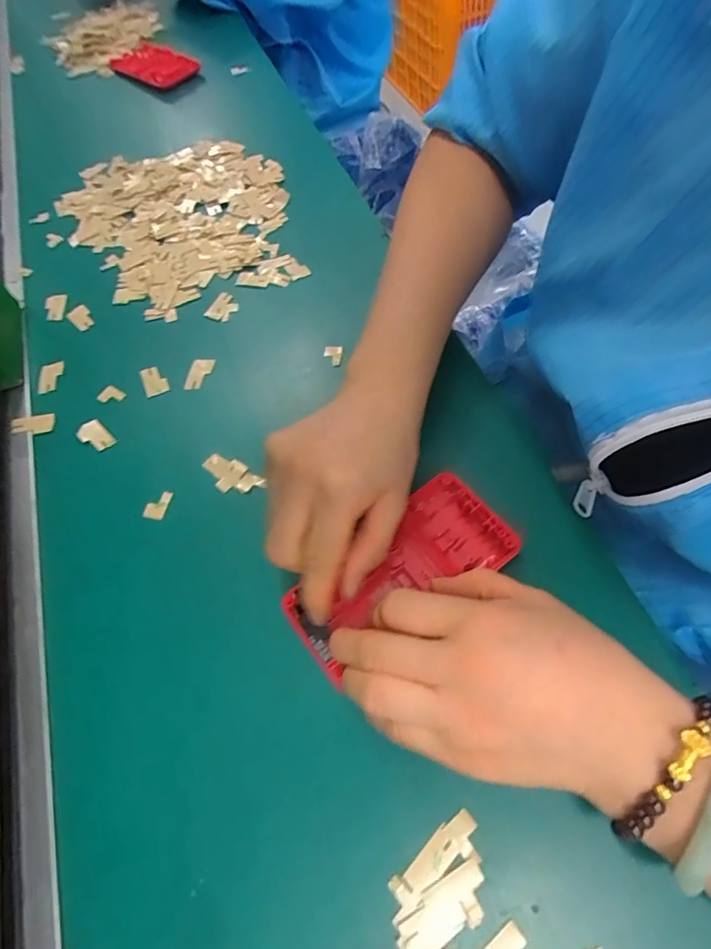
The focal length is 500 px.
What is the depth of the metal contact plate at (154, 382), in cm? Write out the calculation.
Edges: (149, 367), (158, 396)
True size ≈ 2.2 cm
Size in pixels = √((158 - 149)² + (396 - 367)²) = 30 px
Depth = focal length × true size / size in pixels = 500 × 2.2 / 30 = 36.7 cm
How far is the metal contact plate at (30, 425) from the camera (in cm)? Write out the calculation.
Edges: (10, 428), (55, 422)
True size ≈ 3.2 cm
Size in pixels = √((55 - 10)² + (428 - 422)²) = 45 px
Depth = focal length × true size / size in pixels = 500 × 3.2 / 45 = 35.6 cm
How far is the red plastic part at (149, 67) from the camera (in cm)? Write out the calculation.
Edges: (110, 62), (200, 68)
True size ≈ 11.3 cm
Size in pixels = √((200 - 110)² + (68 - 62)²) = 90 px
Depth = focal length × true size / size in pixels = 500 × 11.3 / 90 = 62.8 cm
